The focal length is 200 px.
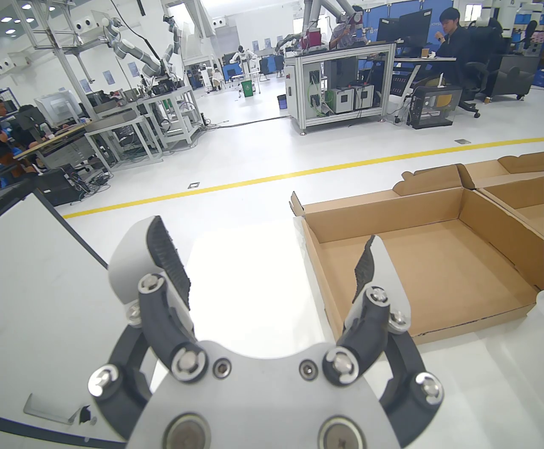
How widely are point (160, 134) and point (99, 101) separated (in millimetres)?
1466

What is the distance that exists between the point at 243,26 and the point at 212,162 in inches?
213.74

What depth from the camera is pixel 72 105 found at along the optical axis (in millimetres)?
2924

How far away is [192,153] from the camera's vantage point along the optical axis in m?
3.134

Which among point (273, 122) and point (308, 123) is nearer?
point (308, 123)

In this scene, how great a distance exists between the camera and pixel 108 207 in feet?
7.261

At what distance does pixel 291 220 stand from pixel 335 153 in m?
2.091

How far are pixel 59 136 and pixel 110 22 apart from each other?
1712 millimetres

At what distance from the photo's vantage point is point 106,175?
9.613 feet

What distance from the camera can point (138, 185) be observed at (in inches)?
99.10

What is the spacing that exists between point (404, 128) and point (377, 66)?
1.053m

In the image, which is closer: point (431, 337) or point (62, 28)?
point (431, 337)

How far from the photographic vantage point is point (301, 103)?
266.2cm

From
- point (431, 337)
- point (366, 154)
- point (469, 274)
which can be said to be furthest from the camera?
point (366, 154)

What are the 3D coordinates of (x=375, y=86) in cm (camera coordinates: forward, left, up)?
(275.3, -155.1, 197.8)

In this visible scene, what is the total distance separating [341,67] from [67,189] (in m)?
3.976

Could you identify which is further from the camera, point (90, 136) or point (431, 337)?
point (90, 136)

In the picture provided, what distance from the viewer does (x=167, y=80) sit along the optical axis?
3139mm

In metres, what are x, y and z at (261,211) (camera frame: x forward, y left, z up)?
(1.689, 0.028, 0.129)

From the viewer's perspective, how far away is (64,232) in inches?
17.53

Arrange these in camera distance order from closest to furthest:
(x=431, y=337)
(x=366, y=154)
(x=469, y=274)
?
(x=431, y=337), (x=469, y=274), (x=366, y=154)

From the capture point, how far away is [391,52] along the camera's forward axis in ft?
7.620

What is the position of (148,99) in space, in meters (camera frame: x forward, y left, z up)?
(2.968, 1.775, 1.932)
